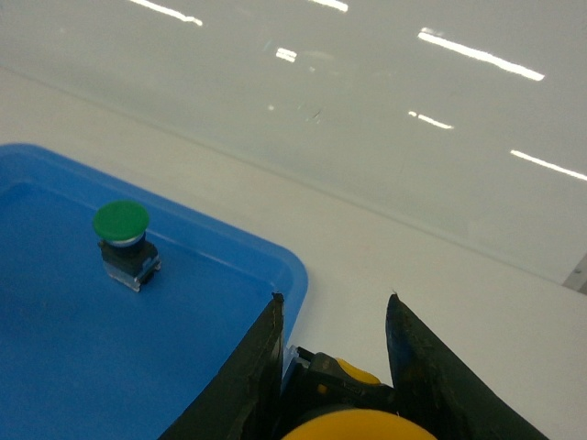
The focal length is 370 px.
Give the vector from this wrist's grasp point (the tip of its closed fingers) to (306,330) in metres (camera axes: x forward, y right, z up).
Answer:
(0.225, -0.004, -0.066)

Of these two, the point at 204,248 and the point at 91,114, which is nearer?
the point at 204,248

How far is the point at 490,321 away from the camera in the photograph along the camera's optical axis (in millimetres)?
381

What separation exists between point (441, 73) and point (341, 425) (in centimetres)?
41.0

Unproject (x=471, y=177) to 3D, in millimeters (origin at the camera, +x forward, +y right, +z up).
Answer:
(428, 198, 61)

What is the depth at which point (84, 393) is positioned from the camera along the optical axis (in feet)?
0.848

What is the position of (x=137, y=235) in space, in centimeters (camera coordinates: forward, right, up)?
(26.4, -11.8, -0.4)

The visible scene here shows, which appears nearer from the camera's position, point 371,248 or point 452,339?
point 452,339

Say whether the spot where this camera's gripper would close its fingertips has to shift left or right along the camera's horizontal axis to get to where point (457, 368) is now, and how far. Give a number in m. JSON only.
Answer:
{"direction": "right", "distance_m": 0.022}

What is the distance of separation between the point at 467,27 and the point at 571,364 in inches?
13.90

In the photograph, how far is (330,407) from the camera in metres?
0.088

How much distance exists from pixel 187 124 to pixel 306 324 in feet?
0.997

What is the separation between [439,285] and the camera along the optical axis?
0.398 m

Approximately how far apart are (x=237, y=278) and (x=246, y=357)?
0.274 m

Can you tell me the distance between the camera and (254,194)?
42.6 centimetres

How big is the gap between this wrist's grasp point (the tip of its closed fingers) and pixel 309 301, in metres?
0.250

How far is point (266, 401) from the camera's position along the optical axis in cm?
7.7

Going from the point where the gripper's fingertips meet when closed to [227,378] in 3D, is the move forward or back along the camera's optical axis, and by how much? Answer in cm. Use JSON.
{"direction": "back", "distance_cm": 3.1}

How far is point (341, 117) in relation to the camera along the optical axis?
0.429 metres

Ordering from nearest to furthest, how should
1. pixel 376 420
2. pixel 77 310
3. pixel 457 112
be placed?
pixel 376 420 → pixel 77 310 → pixel 457 112

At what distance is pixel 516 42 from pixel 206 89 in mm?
341

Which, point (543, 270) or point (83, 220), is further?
point (543, 270)

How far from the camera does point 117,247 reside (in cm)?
27.3

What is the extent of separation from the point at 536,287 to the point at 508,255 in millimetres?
50

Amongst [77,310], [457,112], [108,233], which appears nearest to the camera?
[108,233]

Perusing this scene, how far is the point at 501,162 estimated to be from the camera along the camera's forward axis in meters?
0.415

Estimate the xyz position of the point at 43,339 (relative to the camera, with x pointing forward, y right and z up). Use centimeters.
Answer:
(27.6, -19.3, -8.2)
